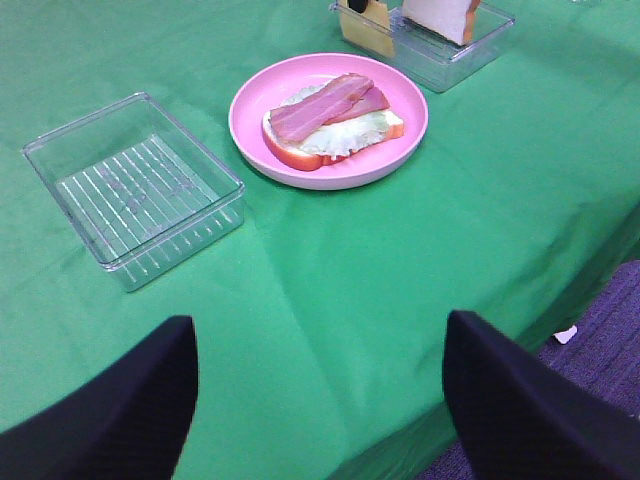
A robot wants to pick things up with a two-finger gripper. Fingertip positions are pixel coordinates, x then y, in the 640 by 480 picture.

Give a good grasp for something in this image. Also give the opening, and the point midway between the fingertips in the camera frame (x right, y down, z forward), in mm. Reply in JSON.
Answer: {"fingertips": [[182, 173], [220, 153]], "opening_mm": 44, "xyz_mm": [-116, -55, 494]}

